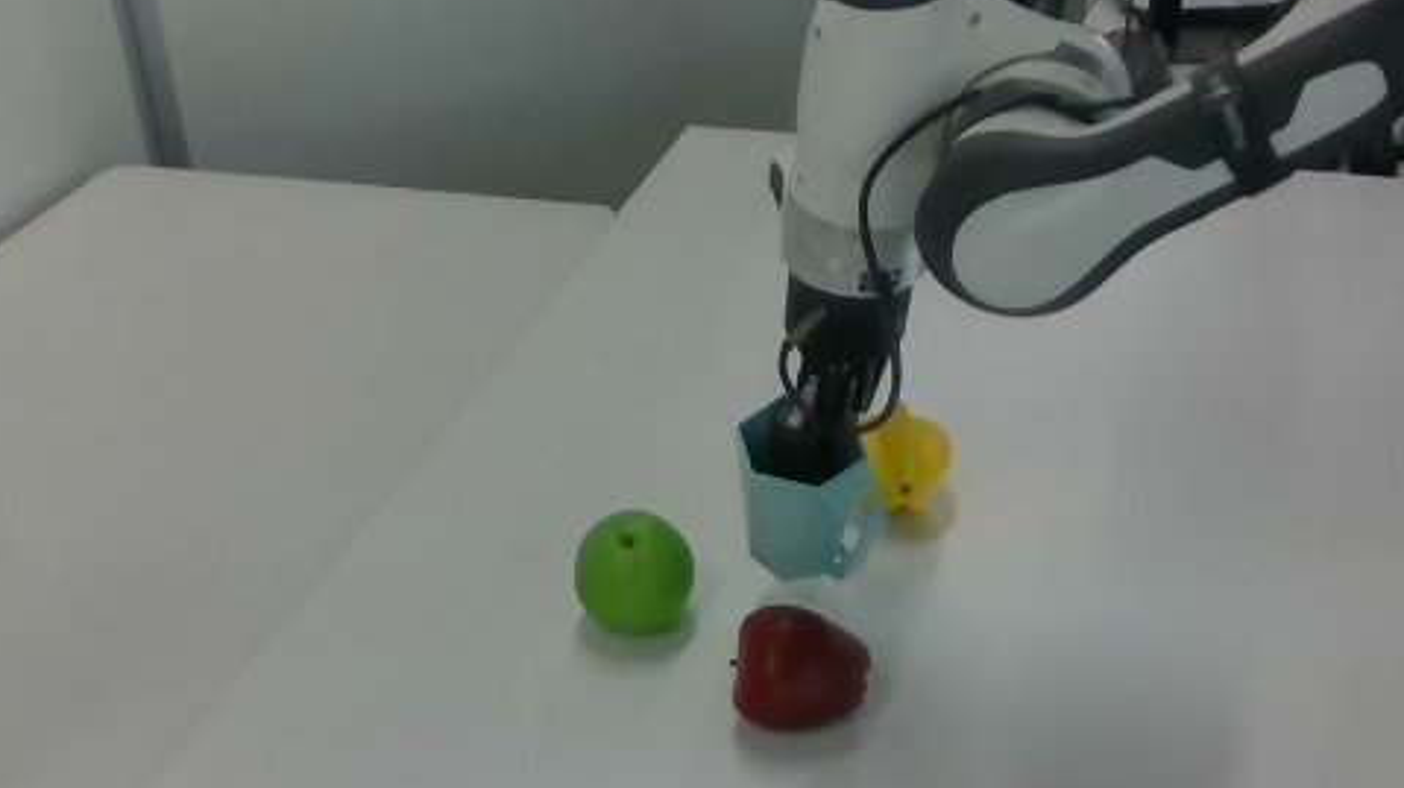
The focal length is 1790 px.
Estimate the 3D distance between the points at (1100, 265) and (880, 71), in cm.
15.3
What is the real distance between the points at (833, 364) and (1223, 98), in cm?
30.1
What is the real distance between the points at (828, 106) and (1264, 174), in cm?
22.7
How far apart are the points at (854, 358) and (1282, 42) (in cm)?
31.6
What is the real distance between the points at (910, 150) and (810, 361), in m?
0.16
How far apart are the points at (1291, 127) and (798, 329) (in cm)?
32.0
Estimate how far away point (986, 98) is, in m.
0.91
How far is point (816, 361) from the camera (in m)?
1.07
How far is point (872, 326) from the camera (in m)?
1.05
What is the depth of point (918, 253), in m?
1.01
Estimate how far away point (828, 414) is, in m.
1.11
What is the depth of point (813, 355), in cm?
107.0
